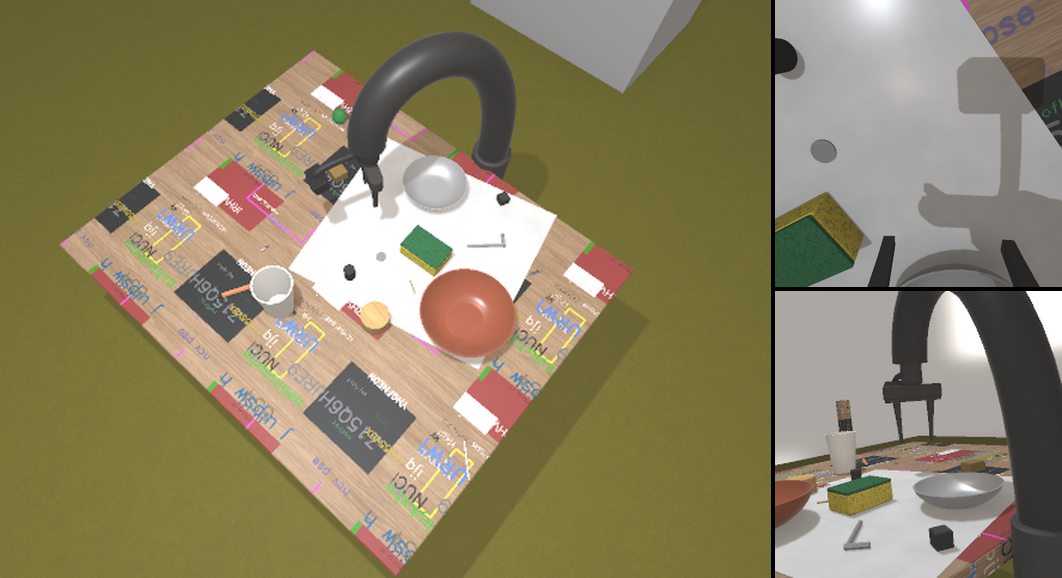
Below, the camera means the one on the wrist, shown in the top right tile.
The z-distance from the camera to the coin at (823, 151) is 21cm.
Measured from the camera, the sponge at (801, 246) is 21cm away.
Of pixel (952, 26) and pixel (794, 230), the lower depth value goes to pixel (952, 26).
The z-distance from the camera to pixel (796, 222) is 20cm.
Pixel (1043, 150) appears at a camera distance of 20cm.
By my estimate, pixel (813, 76) is 19cm from the camera.
Pixel (972, 240) is at a depth of 25cm.
